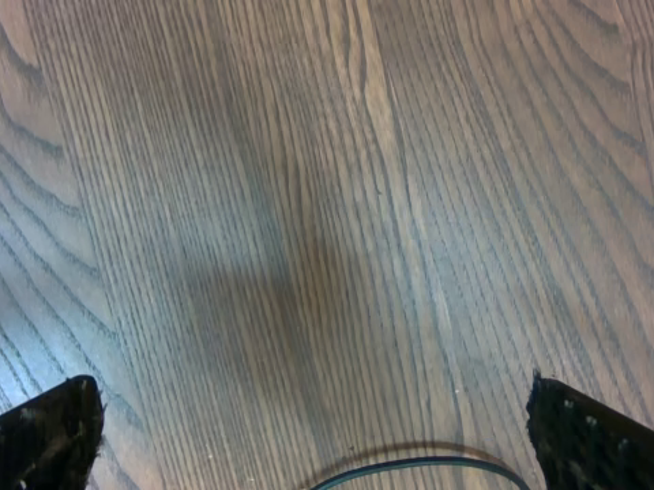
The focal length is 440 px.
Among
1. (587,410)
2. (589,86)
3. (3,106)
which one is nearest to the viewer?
(587,410)

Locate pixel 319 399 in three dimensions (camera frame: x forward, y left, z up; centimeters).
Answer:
(22.9, 0.4, -8.0)

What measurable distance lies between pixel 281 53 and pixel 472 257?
0.468 ft

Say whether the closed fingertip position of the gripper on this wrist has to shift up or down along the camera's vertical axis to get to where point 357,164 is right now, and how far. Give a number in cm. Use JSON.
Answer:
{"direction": "up", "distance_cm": 7.5}

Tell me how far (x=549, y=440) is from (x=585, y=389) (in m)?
0.185

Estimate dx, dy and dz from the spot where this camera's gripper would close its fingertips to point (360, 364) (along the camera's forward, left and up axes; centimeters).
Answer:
(13.5, -2.0, -2.8)

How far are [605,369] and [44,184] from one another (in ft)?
1.011

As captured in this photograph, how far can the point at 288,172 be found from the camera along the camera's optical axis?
0.223m

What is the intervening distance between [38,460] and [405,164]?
19.5 centimetres

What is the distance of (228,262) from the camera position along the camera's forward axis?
0.222 metres

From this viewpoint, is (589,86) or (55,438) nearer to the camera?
(55,438)

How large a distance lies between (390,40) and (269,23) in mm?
61

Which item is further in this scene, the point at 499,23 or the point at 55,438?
the point at 499,23

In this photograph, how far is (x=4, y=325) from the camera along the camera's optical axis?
0.708 ft

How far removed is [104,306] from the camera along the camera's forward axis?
21.9cm

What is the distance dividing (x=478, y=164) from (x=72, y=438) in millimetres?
211

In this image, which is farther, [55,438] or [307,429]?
[307,429]

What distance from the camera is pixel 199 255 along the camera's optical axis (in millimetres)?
221

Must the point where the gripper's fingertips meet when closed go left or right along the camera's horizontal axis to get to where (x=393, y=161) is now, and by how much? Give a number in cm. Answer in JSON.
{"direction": "right", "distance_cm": 3.6}

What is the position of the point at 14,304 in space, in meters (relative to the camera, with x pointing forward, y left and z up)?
(0.216, 0.156, -0.029)

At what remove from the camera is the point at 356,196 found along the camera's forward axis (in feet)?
0.743

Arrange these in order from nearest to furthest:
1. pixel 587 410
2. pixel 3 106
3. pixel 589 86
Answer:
pixel 587 410
pixel 3 106
pixel 589 86

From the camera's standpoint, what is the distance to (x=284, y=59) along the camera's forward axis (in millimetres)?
220

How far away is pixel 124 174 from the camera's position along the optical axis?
0.709 feet

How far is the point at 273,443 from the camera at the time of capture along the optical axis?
0.228 m

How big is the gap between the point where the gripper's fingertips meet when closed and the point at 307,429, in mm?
148

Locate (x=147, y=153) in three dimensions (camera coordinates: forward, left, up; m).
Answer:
(0.217, 0.089, 0.045)
